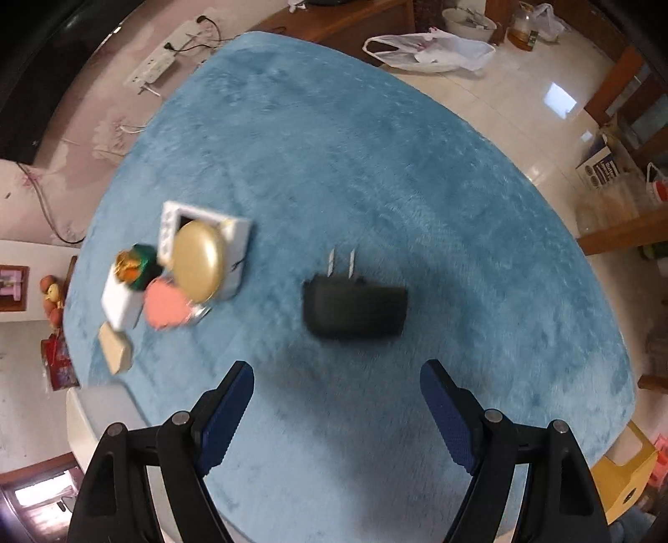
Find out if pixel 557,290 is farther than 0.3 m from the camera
no
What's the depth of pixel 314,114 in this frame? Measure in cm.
About 16.7 cm.
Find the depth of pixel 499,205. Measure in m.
Maybe 0.136 m.
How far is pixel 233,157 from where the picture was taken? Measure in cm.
The depth is 18.6 cm.
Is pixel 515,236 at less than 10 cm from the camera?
no
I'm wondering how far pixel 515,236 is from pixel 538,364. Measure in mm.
86 mm or so.
